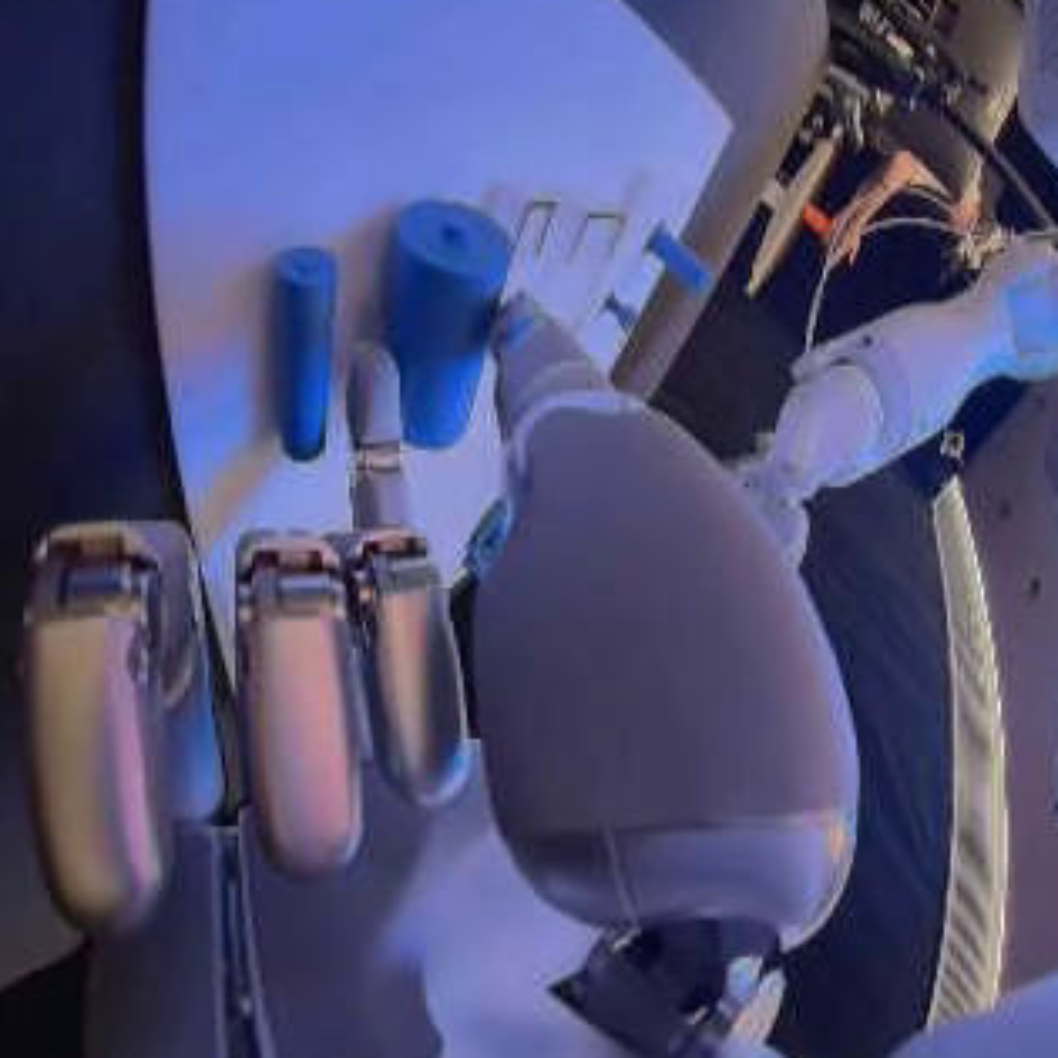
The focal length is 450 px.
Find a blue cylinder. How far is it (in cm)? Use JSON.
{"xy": [303, 277], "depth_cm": 9.5}
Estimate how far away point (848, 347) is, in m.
0.352
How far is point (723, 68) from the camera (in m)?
0.214
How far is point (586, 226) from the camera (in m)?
0.165
